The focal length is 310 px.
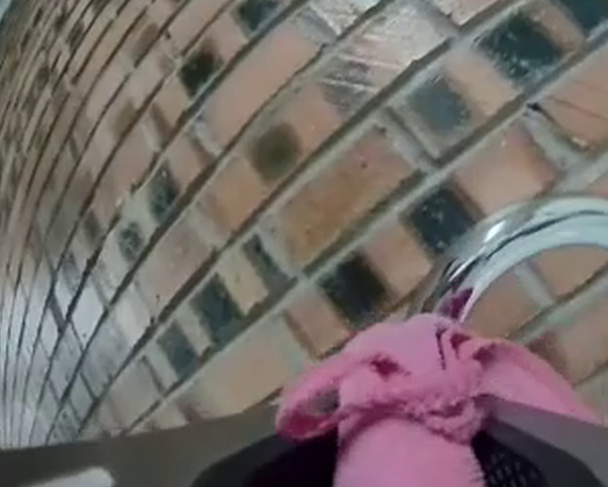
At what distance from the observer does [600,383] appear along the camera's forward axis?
5.16 inches

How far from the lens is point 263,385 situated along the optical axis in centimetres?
25.9

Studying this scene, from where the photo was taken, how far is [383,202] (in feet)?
0.644

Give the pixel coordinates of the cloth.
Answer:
(426, 383)

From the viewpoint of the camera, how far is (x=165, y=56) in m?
0.292

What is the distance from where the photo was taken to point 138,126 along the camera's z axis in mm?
312

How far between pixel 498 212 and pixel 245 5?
10.66 inches

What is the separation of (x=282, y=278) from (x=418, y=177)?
12.3 centimetres

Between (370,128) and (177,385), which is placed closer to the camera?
(370,128)

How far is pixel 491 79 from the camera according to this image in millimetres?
156

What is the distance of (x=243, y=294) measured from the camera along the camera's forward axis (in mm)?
258

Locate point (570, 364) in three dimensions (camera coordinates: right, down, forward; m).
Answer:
(0.164, 0.082, 0.142)

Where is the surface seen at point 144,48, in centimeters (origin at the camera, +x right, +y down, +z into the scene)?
(-18.4, -20.4, 31.0)

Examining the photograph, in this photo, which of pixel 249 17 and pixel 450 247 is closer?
pixel 450 247

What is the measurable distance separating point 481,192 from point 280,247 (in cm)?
14.7

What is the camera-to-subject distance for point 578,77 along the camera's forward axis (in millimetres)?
128

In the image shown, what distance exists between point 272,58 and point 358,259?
17.0 cm

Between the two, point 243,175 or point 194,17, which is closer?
point 243,175
